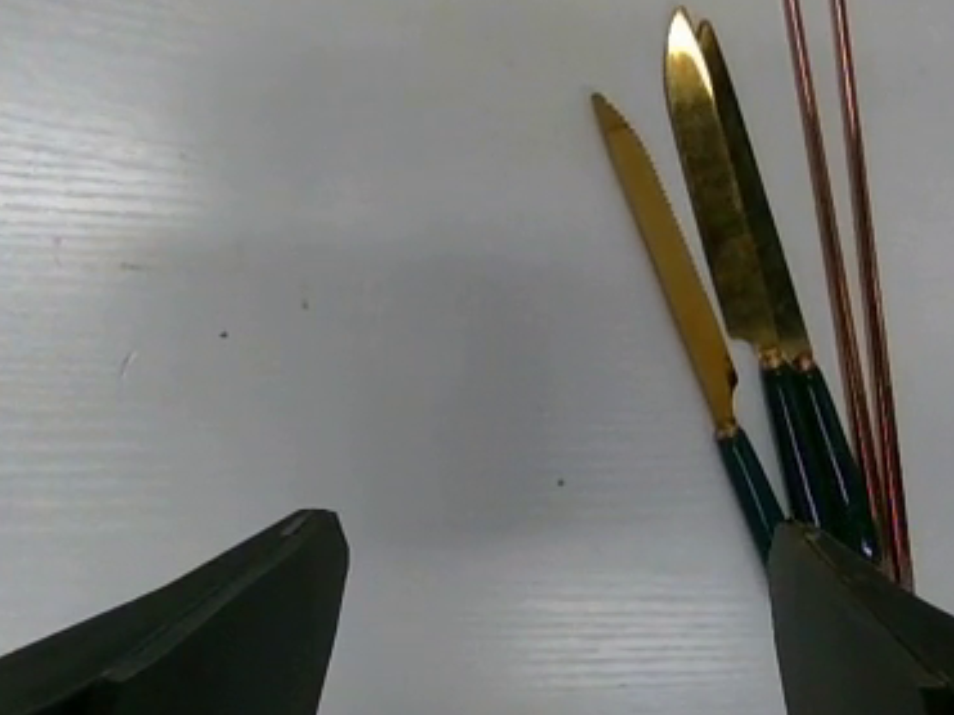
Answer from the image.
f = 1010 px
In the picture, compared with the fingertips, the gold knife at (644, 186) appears higher.
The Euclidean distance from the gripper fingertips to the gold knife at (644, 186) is 18.6 centimeters.
